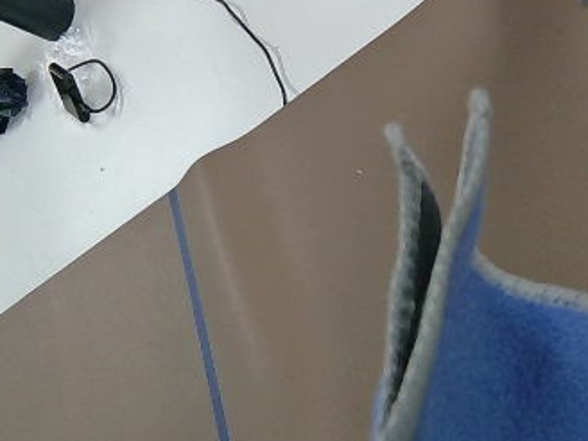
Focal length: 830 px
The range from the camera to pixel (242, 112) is 87 cm.
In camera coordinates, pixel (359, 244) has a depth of 62 cm.
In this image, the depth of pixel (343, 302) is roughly 62 cm.
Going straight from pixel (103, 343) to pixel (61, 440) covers 10 cm.
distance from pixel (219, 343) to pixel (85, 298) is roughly 19 cm
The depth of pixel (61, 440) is 80 cm.
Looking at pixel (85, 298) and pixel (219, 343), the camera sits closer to pixel (219, 343).
